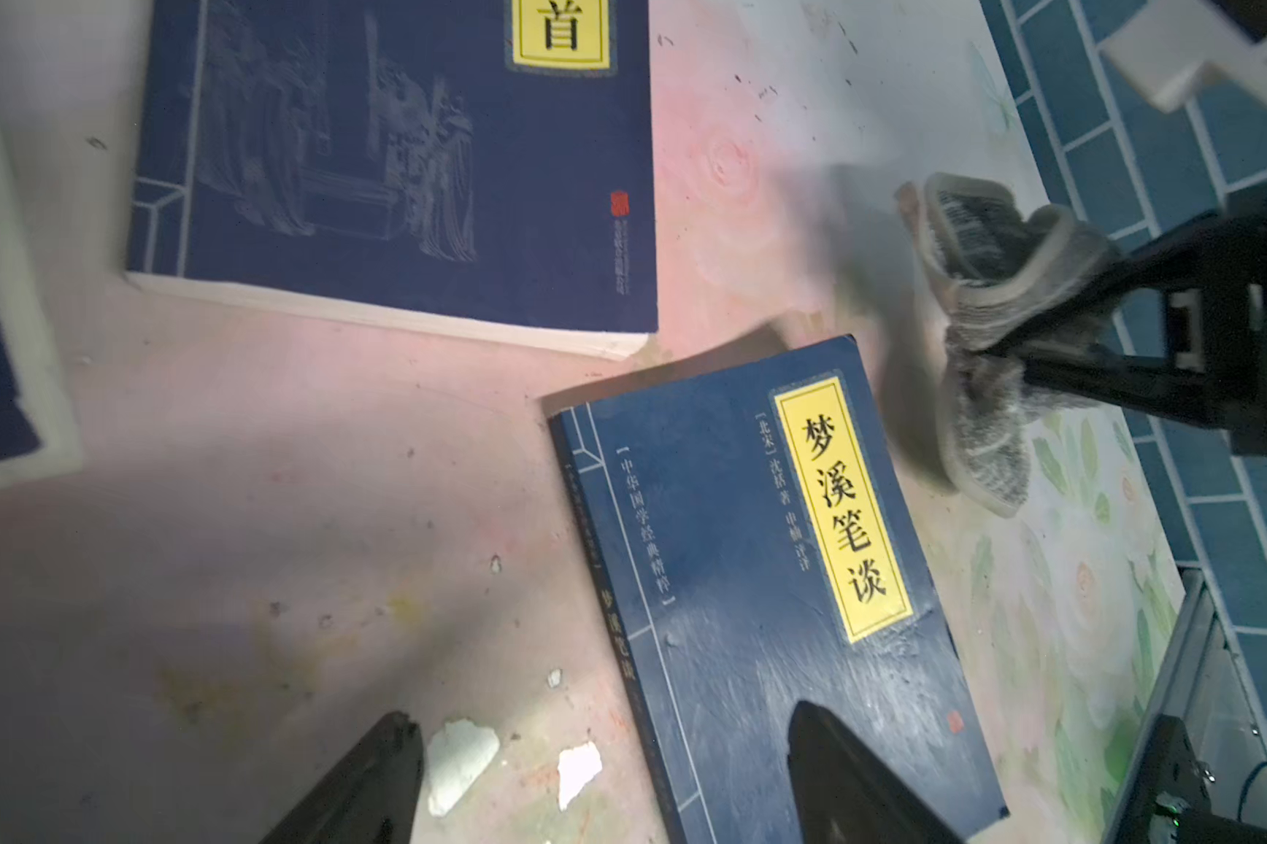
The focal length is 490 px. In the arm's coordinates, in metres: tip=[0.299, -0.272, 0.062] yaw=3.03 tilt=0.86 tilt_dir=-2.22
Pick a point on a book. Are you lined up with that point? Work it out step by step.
Book: pixel (398, 143)
Where the gripper would land, going straight down: (516, 671)
Gap right in the picture ≈ -0.045 m
Gap up in the picture ≈ 0.131 m
Picture right, in the arm's axes = (cos(yaw), sin(yaw)) = (cos(3.03), sin(3.03)) = (-0.994, 0.111)
Picture up, in the arm's axes = (-sin(yaw), cos(yaw)) = (-0.111, -0.994)
Move = gap right × picture right + gap up × picture up = -0.045 × (-0.994, 0.111) + 0.131 × (-0.111, -0.994) = (0.030, -0.135) m
New position = tip + move = (0.299, -0.272) + (0.030, -0.135) = (0.329, -0.407) m
Distance to move = √(0.030² + (-0.135)²) = 0.138 m
Lined up (within 0.02 m)? 0.138 ≥ 0.02, so no
